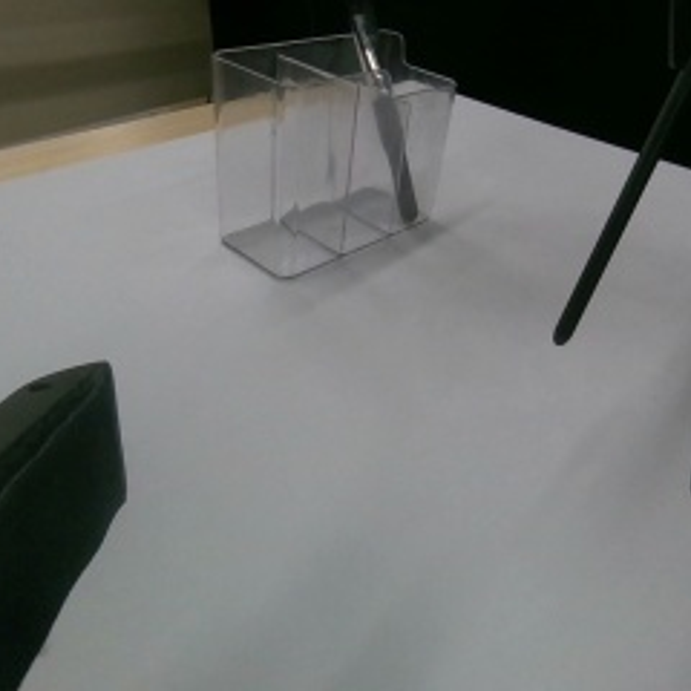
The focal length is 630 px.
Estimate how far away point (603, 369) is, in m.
0.294
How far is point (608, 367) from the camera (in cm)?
29.6
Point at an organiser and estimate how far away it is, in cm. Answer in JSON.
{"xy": [312, 159], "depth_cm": 29.5}
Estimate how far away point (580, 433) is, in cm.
25.9
